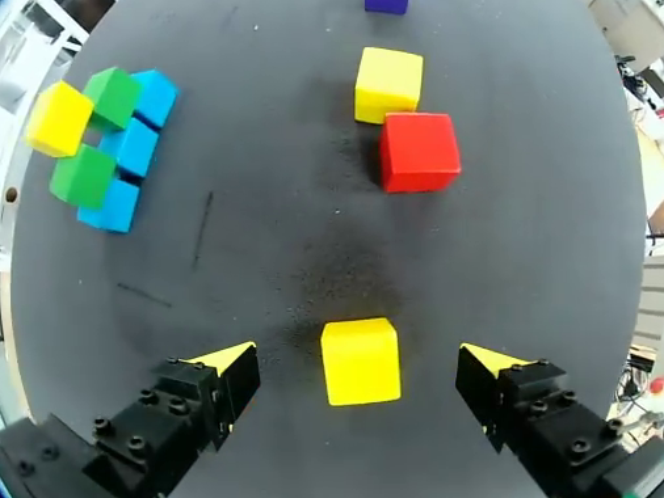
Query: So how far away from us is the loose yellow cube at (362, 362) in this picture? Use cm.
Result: 10.0 centimetres
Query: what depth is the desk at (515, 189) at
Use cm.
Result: 13.0 centimetres
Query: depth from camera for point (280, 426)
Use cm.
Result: 13.1 centimetres
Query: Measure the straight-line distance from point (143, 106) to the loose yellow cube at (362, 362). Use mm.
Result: 186 millimetres
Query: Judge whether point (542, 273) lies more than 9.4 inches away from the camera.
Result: nope
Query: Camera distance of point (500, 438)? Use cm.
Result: 5.7 centimetres
